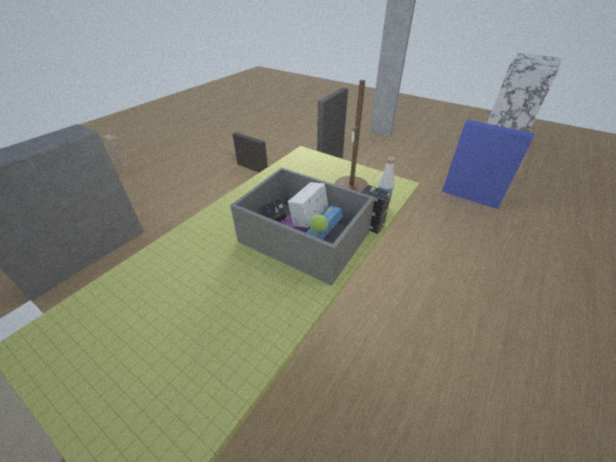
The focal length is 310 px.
* **depth of the point at (301, 249) (cm):** 98.4
* **how much farther the point at (326, 194) is than the point at (328, 282) (cm):** 15.6
* **the point at (326, 101)–the box at pixel (276, 211) distance (cm):** 162.9
* **the box at pixel (276, 211) z-depth (cm):** 113.2
* **3D dist the point at (328, 282) to the point at (301, 249) (cm):** 13.9
